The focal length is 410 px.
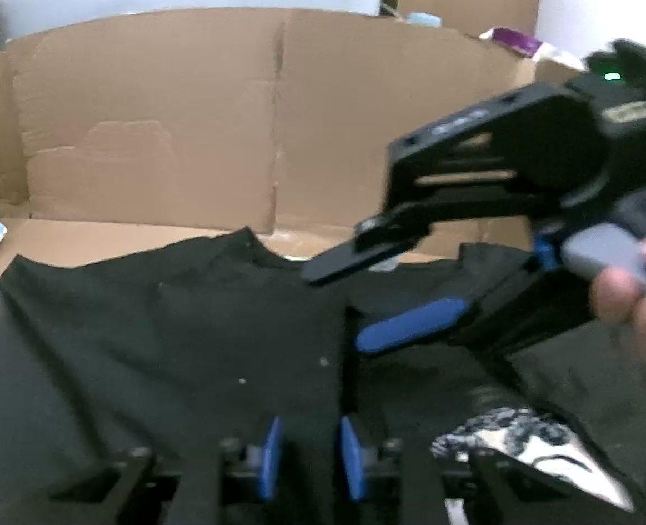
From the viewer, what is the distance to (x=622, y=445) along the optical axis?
0.17 m

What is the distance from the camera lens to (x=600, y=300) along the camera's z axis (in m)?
0.13

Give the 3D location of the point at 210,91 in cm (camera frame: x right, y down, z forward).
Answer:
(-9.8, -15.6, 33.7)

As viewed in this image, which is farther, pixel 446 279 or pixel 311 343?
pixel 446 279

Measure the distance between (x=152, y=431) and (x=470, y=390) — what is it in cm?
16.2

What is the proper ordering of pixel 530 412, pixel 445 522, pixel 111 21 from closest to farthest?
pixel 445 522, pixel 530 412, pixel 111 21

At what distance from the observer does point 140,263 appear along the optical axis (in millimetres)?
259

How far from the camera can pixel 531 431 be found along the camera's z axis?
180 mm

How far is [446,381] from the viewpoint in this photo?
209 mm

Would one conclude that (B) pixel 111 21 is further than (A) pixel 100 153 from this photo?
No

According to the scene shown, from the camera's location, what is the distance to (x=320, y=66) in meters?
0.32

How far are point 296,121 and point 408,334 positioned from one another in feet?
0.75

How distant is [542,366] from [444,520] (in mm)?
200

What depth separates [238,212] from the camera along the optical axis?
389mm

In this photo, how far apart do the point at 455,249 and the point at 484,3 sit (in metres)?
0.46

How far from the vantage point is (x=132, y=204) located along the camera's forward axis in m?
0.39

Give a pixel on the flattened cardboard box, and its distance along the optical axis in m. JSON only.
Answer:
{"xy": [158, 119], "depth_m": 0.348}

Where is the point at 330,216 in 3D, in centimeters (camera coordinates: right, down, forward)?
(0.7, -4.3, 38.5)

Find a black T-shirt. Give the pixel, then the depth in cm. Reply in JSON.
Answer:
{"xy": [158, 347], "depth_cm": 19.8}
